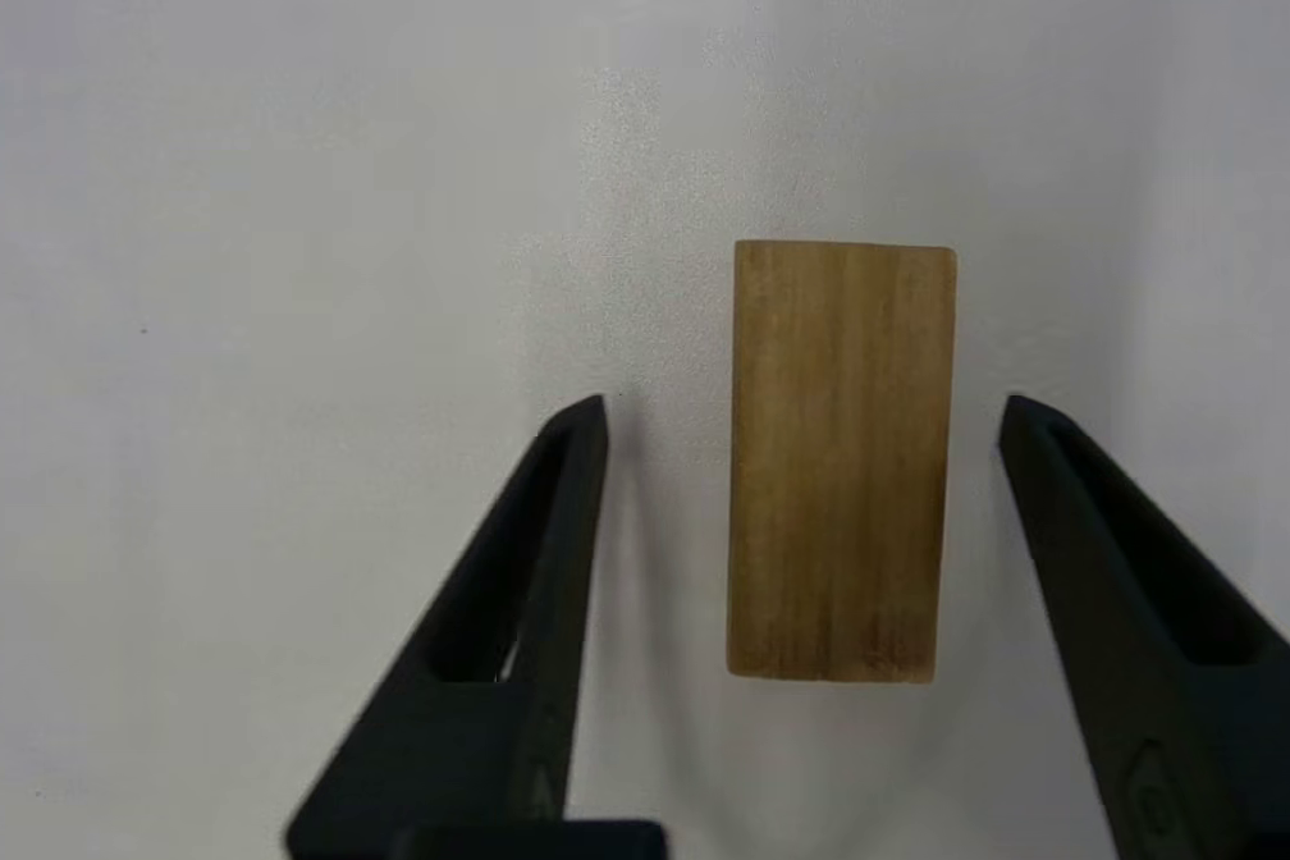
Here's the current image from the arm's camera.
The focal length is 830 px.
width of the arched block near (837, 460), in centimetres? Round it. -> Best guess: 3 centimetres.
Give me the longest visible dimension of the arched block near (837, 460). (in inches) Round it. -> Somewhere around 2 inches.
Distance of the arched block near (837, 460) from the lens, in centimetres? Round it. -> Maybe 11 centimetres.
